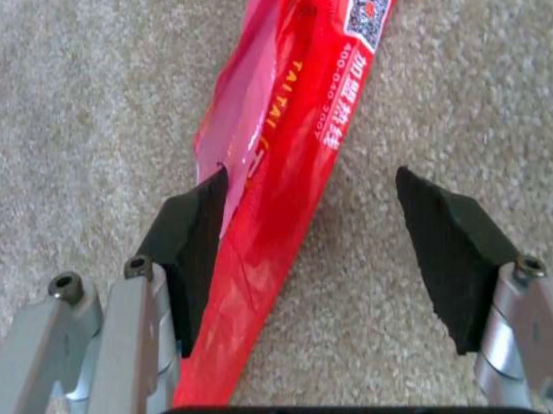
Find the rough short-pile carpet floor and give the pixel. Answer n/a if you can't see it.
column 500, row 73
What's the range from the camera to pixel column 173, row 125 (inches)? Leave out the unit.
7.3
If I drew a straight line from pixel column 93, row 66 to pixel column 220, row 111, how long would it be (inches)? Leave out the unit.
4.7
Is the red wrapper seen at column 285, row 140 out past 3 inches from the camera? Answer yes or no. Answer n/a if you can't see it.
Yes
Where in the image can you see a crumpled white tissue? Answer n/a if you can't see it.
n/a
